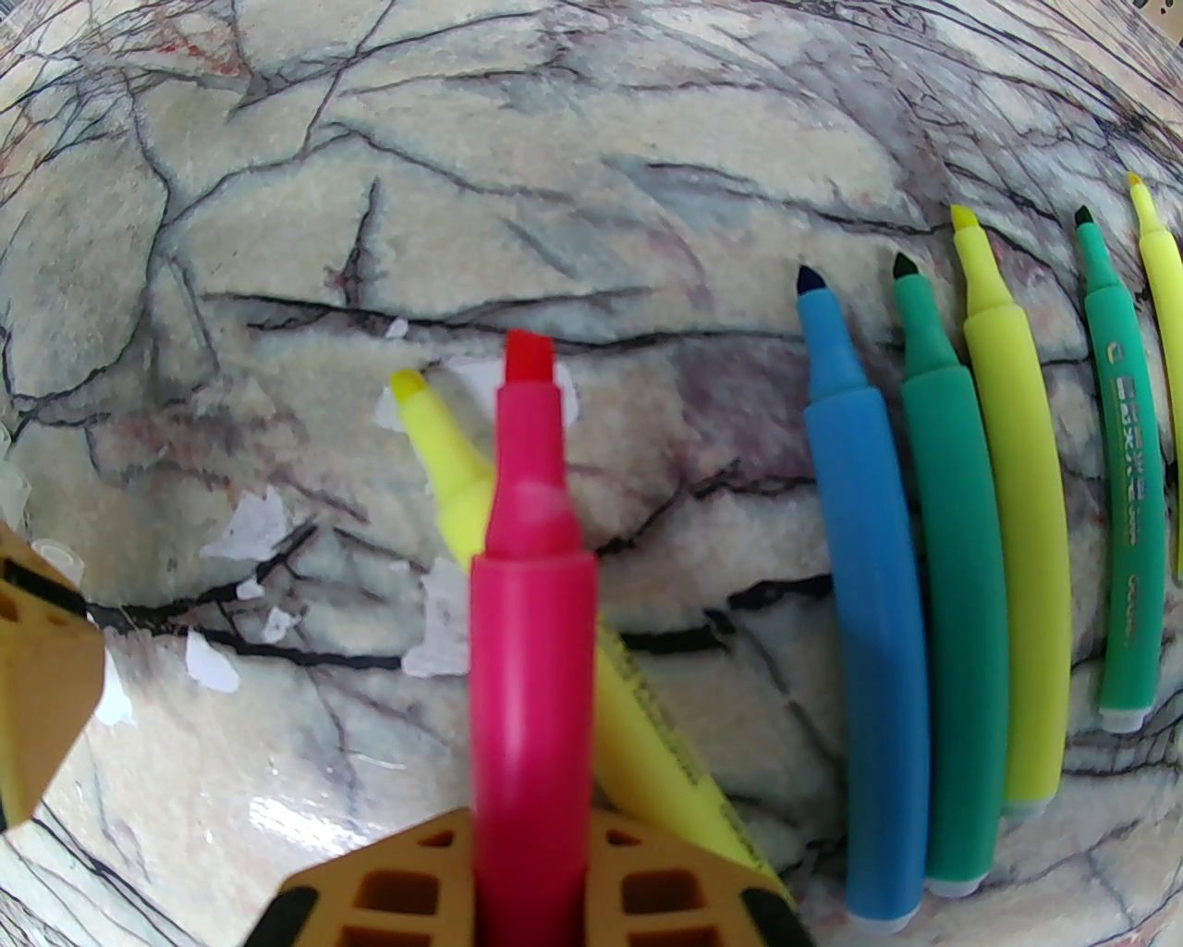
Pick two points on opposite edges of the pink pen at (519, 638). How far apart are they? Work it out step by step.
Physical size ≈ 1.3 cm
Edges: (471, 638), (594, 638)
Size in pixels = 594 - 471 = 123 px
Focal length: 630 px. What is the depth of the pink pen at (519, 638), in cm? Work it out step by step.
Depth = focal length · physical size / size in pixels = 630 · 1.3 / 123 = 6.7 cm
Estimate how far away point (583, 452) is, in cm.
10.6
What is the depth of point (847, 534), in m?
0.088
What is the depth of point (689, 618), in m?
0.099
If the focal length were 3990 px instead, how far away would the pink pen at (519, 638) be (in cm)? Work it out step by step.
Depth = focal length · physical size / size in pixels = 3990 · 1.3 / 123 = 42.2 cm
